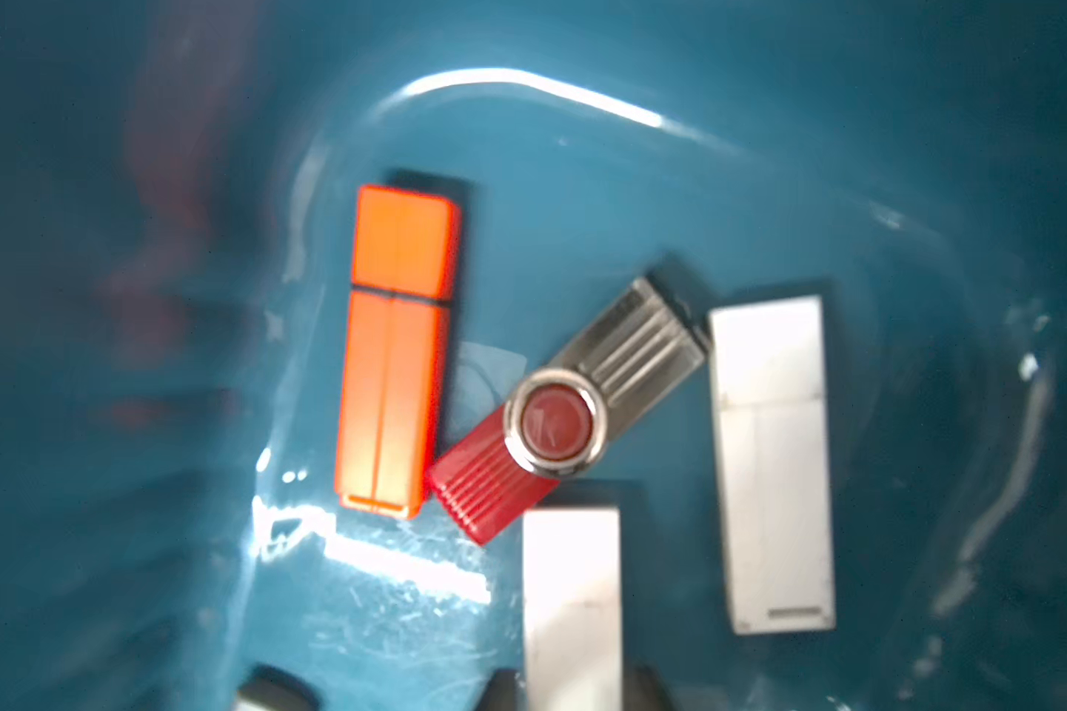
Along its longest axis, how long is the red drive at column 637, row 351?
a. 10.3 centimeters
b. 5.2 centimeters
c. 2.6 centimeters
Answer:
b. 5.2 centimeters
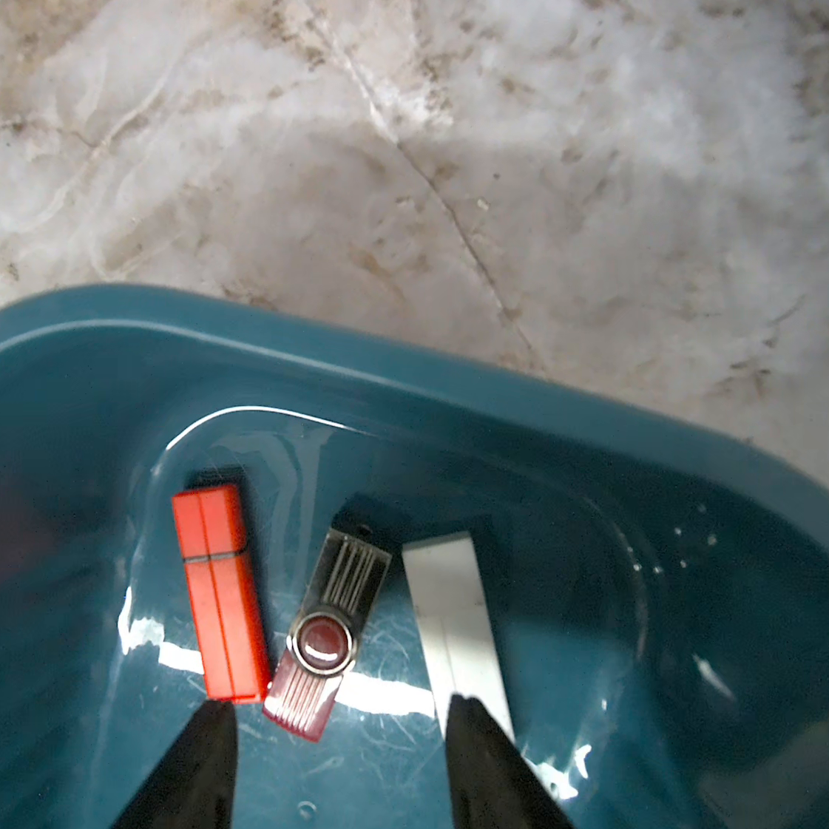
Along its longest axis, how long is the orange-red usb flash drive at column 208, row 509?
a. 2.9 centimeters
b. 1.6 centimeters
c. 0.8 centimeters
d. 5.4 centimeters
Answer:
d. 5.4 centimeters
